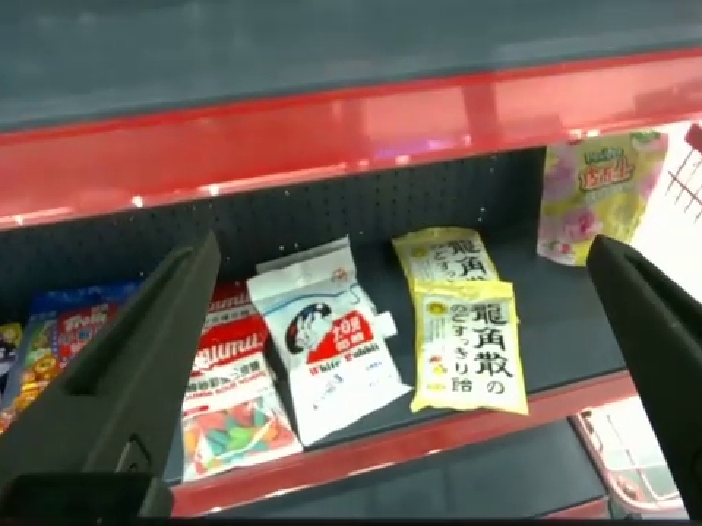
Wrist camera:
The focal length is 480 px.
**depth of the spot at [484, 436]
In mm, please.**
564

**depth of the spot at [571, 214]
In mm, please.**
659

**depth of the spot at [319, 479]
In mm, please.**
532

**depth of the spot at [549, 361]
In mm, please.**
589

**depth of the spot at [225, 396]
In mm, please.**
539

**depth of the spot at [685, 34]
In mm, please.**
250

